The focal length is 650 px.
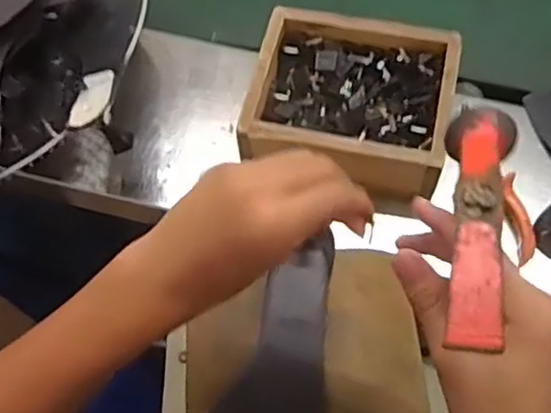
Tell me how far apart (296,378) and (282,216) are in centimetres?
19.8

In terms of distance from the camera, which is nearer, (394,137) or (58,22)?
(394,137)

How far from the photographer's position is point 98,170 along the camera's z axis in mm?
624

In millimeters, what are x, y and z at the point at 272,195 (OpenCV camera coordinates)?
(-1, -6, 338)

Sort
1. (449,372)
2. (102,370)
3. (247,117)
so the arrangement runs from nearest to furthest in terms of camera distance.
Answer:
(449,372), (102,370), (247,117)

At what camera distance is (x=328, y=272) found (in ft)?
1.737

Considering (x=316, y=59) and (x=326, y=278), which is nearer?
(x=326, y=278)

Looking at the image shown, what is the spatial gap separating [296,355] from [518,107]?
0.341 metres

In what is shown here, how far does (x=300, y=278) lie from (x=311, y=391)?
3.54 inches

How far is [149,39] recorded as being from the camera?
0.698 meters

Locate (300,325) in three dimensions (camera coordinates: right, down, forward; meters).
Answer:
(0.020, 0.094, 0.502)

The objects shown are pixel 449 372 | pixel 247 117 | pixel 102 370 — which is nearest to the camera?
pixel 449 372

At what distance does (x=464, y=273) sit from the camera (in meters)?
0.271

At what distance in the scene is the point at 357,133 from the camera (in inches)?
23.07

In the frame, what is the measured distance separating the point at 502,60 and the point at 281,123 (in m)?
0.280

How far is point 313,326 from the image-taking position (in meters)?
0.501

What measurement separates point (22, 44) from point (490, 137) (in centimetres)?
42.4

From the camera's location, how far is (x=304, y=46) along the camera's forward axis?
63.3cm

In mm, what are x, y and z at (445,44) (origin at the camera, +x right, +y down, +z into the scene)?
(158, -150, 604)

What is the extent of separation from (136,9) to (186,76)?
0.087m

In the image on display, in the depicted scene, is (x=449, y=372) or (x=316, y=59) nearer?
(x=449, y=372)

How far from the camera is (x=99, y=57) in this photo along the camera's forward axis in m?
0.617

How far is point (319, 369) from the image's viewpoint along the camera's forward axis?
0.490m
